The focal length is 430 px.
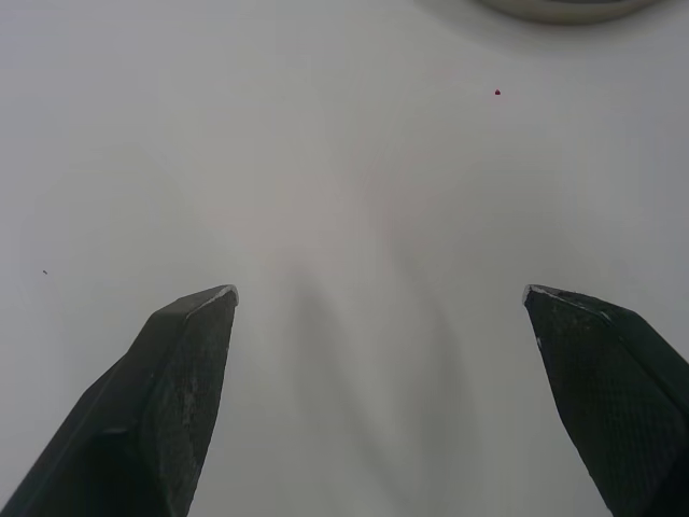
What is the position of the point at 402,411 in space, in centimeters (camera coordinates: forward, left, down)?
(14.1, -1.9, 5.0)

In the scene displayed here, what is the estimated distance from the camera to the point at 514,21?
0.497 ft

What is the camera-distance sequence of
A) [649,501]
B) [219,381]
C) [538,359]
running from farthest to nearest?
[538,359]
[219,381]
[649,501]

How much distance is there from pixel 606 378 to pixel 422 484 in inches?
3.37

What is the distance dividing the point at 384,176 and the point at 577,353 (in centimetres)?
9.3

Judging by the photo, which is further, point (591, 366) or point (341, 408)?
point (341, 408)

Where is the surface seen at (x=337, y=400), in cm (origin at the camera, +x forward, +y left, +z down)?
(14.4, 0.3, 4.7)

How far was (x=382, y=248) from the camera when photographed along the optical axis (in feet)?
0.496

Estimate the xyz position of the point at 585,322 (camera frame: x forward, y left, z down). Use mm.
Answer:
(77, -44, 11)

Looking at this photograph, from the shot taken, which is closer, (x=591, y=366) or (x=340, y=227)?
(x=591, y=366)

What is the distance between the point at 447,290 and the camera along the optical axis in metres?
0.146

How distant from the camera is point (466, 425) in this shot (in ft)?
0.450

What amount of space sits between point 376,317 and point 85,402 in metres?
0.100

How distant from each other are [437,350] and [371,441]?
0.121ft

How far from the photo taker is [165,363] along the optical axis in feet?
0.206

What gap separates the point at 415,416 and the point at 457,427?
0.54 inches

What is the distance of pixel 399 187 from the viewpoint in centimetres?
15.3

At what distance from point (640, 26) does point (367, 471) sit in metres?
0.181

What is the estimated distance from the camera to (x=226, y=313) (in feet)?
0.304

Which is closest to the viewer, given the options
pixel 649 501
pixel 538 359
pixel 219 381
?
pixel 649 501

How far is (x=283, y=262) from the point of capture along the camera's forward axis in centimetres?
15.3

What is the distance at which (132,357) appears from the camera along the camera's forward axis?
64 mm

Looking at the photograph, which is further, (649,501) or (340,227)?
(340,227)
